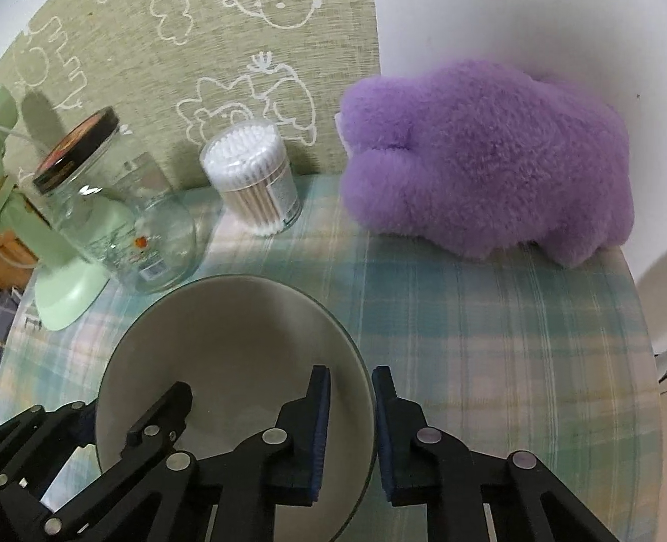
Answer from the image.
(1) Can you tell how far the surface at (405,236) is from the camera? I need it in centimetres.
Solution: Approximately 21.8 cm.
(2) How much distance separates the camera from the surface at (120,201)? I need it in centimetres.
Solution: It's about 15.9 cm away.
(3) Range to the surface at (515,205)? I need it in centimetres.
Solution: 15.7 cm or so.
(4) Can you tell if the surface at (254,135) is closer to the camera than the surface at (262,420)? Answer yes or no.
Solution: No
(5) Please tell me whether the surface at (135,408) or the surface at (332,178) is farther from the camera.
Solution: The surface at (332,178) is the more distant one.
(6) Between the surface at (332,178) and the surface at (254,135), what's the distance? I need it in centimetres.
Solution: The distance is about 8.8 cm.
